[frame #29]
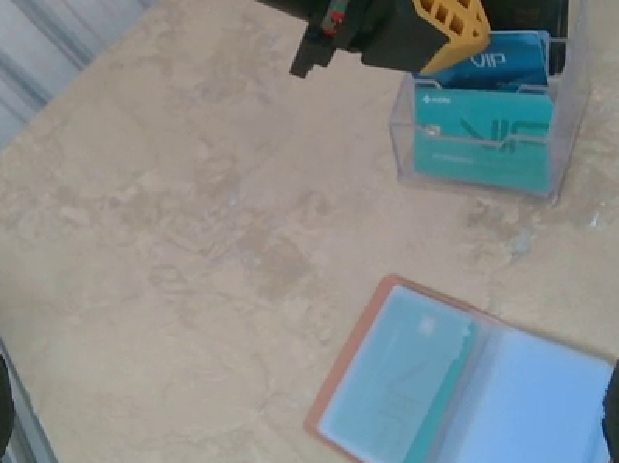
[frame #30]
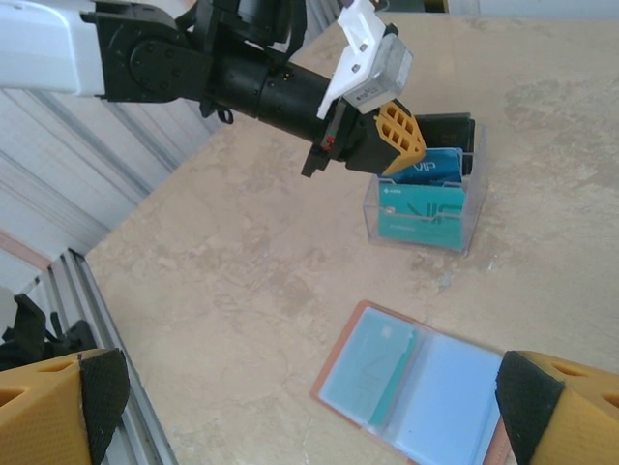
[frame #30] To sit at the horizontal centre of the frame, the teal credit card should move left.
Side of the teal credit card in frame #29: right.
